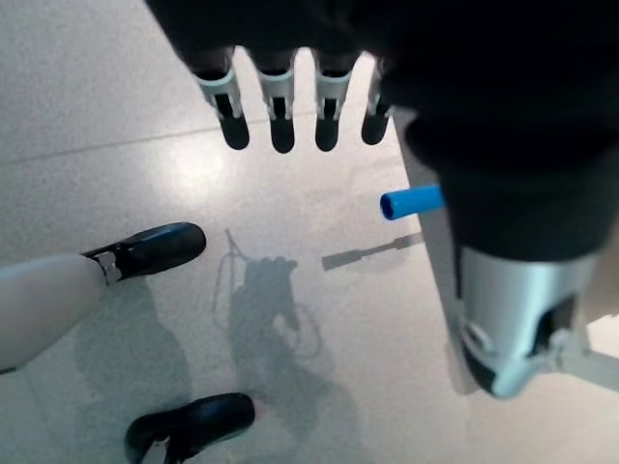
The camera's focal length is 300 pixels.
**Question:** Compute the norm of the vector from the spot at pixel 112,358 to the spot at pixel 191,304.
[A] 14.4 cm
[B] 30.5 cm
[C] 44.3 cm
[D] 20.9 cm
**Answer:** [A] 14.4 cm

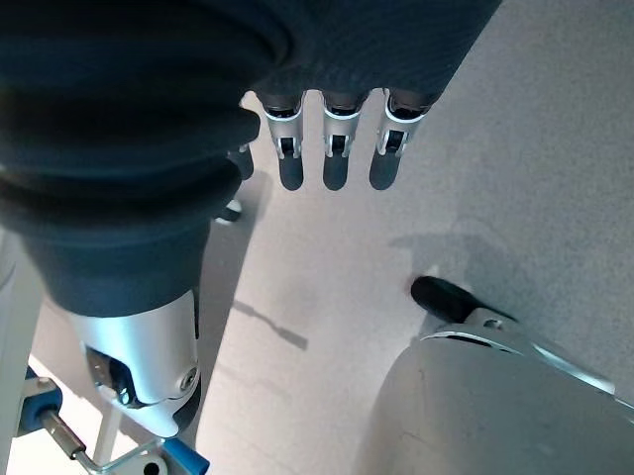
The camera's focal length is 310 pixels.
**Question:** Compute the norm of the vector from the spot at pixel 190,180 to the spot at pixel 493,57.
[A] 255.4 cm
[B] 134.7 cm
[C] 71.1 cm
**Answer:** [C] 71.1 cm

